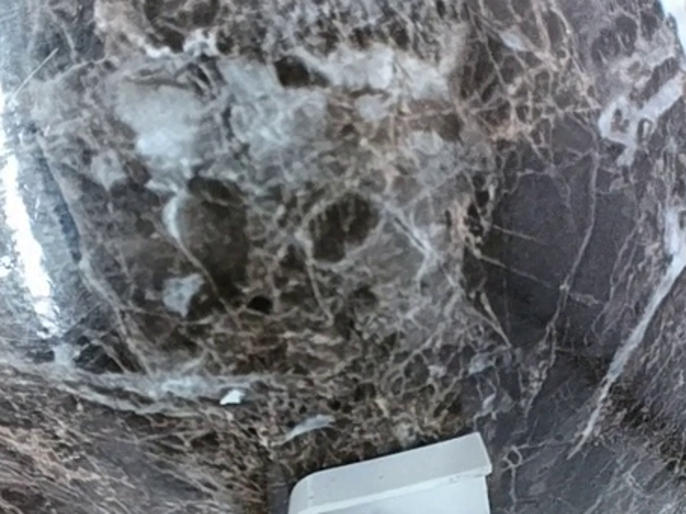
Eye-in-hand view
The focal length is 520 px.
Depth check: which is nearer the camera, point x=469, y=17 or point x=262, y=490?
Point x=469, y=17.
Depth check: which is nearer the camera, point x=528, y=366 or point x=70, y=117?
Point x=70, y=117.
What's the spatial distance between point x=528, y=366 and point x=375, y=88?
5.4 cm.
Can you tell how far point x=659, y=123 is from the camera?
7.5 cm.
